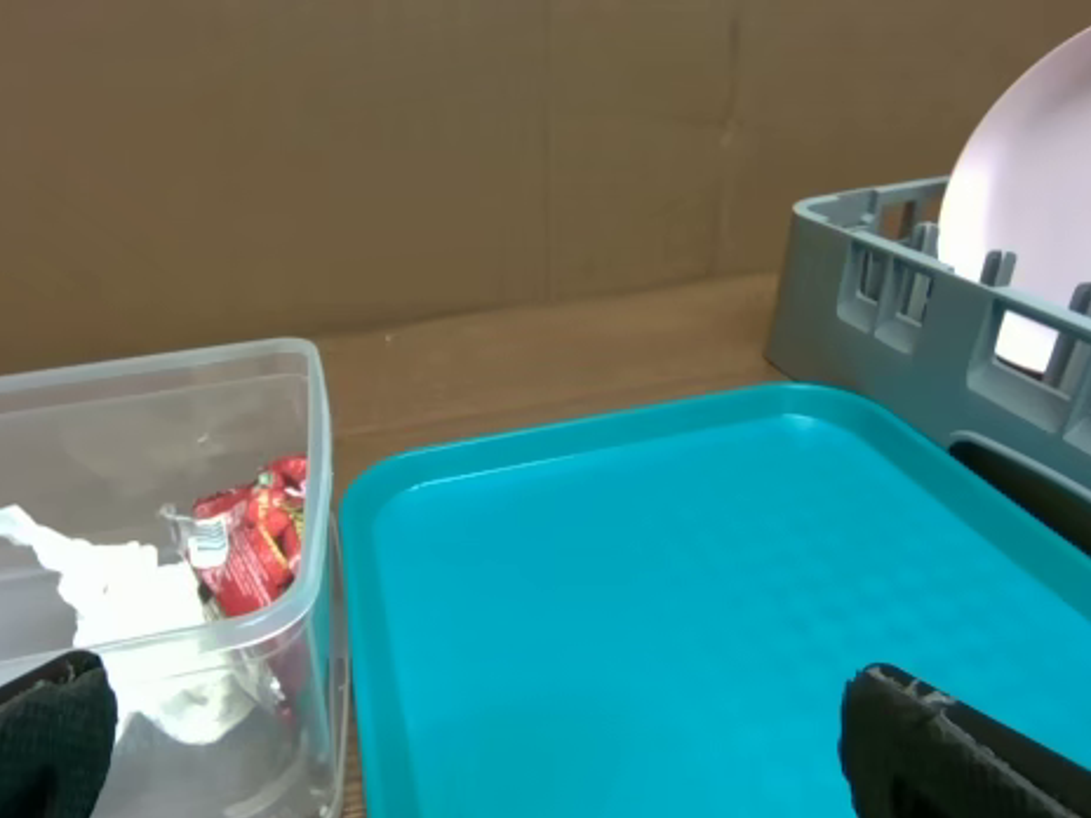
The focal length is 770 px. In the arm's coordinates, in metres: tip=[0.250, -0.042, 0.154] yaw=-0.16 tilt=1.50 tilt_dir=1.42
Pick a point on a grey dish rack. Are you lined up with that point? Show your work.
Grey dish rack: pixel (885, 325)
Spot straight below the gripper: below the image
Gap right in the image: about 0.213 m
Gap up in the image: about 0.322 m
Image right, in the arm's axes = (cos(yaw), sin(yaw)) = (cos(-0.16), sin(-0.16)) = (0.987, -0.159)
Image up, in the arm's axes = (-sin(yaw), cos(yaw)) = (0.159, 0.987)
Move = gap right * image right + gap up * image up = 0.213 * (0.987, -0.159) + 0.322 * (0.159, 0.987) = (0.261, 0.284) m
Target = tip + move = (0.250, -0.042) + (0.261, 0.284) = (0.511, 0.242) m
Distance to move = sqrt(0.261^2 + 0.284^2) = 0.386 m
Lined up (within 0.02 m)? 0.386 >= 0.02, so no
